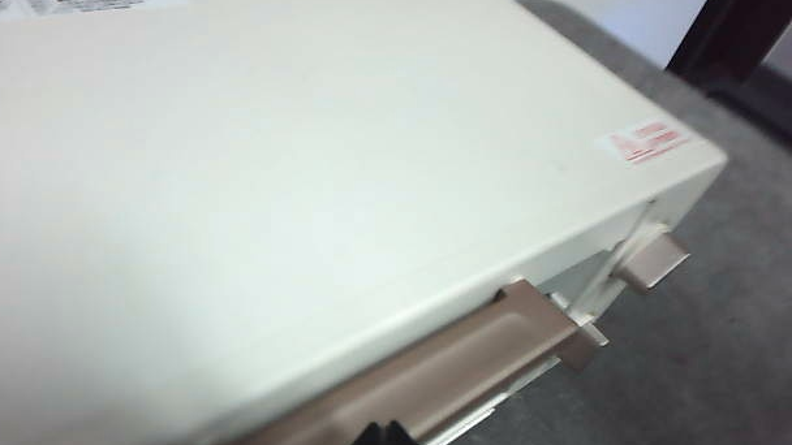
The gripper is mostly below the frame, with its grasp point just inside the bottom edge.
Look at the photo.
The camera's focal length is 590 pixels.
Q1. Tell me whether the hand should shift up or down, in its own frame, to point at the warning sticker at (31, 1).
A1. The gripper should go up.

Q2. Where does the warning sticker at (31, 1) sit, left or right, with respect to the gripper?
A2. For the warning sticker at (31, 1), it's left.

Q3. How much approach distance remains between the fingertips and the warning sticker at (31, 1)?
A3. 15 cm more.

